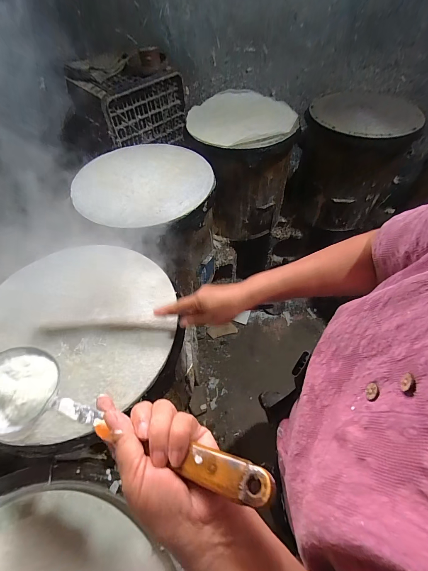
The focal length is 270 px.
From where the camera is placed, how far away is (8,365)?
1.073 feet

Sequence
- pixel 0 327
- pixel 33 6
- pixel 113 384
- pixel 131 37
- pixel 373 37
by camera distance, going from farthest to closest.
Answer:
1. pixel 373 37
2. pixel 131 37
3. pixel 33 6
4. pixel 0 327
5. pixel 113 384

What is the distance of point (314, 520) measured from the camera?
209 mm

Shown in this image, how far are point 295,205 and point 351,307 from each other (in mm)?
909

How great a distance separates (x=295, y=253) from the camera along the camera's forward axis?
1.303 meters

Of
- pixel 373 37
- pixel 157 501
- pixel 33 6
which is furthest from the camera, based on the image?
pixel 373 37

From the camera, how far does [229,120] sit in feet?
2.788

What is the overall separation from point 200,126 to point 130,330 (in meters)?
0.701

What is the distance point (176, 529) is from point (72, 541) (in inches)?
15.07

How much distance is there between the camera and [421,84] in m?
1.169

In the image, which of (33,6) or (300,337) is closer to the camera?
(33,6)

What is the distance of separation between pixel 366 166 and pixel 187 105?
70.4 cm

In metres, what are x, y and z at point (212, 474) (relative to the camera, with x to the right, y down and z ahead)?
(-0.001, 0.134, 0.191)

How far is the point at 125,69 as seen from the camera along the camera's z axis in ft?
2.848

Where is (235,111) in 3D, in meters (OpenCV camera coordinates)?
(0.070, -0.573, 0.882)

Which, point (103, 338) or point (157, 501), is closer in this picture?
point (157, 501)

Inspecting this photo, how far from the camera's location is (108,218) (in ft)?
2.052

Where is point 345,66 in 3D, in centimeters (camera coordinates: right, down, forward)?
(56.1, -93.6, 114.5)

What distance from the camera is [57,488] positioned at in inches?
17.55

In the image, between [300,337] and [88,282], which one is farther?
[300,337]

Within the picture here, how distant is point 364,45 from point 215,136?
0.865 metres

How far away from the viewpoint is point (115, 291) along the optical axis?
0.492 m

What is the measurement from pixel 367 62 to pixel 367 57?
1.4 cm
